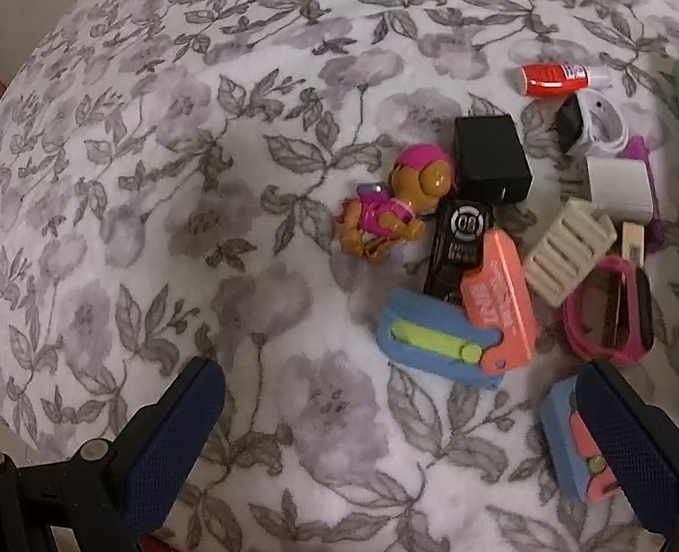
In camera coordinates, the white plug @ (621, 190) has a depth of 0.20 m.
The cream ribbed clip @ (568, 251) sits 0.18 m from the camera.
Relative to the camera, the black charger @ (492, 166) sits at a depth of 0.22 m.
Taking depth into account, the black charger @ (492, 166) and the pink watch @ (610, 319) are 0.11 m apart.
Depth comparison of the red glue bottle @ (556, 79) and the pink watch @ (610, 319): the farther is the red glue bottle.
Weighing pixel (254, 339) against pixel (142, 229) for camera distance, the nearer is pixel (254, 339).
